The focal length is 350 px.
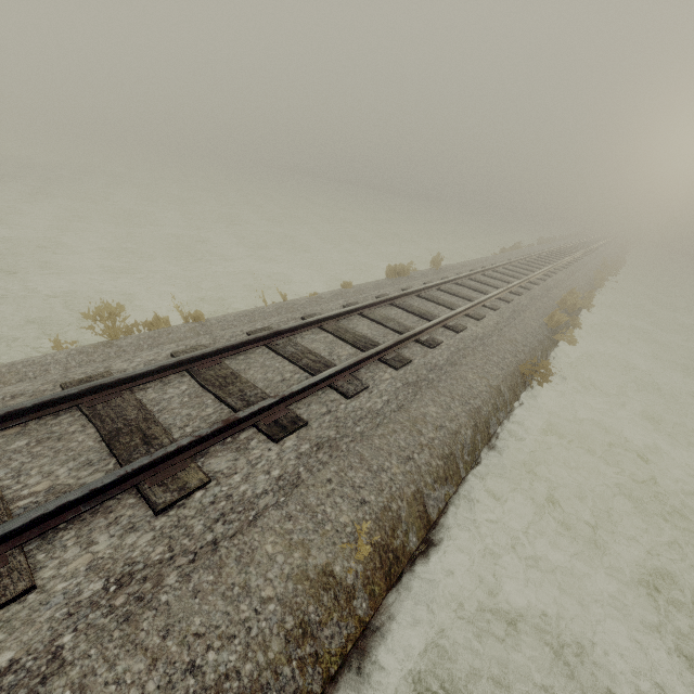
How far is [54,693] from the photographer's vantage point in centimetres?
221

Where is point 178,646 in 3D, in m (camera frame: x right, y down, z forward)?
(-1.22, 2.17, 2.51)

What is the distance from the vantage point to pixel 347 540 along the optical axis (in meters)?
3.48

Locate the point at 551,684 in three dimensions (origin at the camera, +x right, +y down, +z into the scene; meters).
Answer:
(2.11, 3.49, 3.58)

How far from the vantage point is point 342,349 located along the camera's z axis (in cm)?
661

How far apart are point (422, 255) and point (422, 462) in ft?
65.2

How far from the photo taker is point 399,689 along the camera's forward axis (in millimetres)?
3311

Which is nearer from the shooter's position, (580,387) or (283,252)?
(580,387)

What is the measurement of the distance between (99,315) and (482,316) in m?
8.80

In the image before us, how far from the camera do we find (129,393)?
4.46 m

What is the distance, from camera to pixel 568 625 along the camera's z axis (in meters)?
4.15

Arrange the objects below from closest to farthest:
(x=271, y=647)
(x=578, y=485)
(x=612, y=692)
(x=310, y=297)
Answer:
(x=271, y=647), (x=612, y=692), (x=578, y=485), (x=310, y=297)

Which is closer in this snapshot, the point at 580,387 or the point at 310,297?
the point at 310,297

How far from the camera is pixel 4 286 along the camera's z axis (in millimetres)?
8742

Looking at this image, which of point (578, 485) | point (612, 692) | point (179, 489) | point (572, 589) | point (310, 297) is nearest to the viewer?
point (179, 489)

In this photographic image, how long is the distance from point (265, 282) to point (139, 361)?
26.9 ft

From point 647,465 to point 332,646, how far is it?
764 cm

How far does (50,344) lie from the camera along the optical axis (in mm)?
7055

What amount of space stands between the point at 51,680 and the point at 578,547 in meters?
6.17

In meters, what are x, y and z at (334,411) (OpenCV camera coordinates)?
(-0.18, 0.92, 4.93)

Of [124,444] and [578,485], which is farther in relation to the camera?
[578,485]

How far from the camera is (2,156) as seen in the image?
25.4m
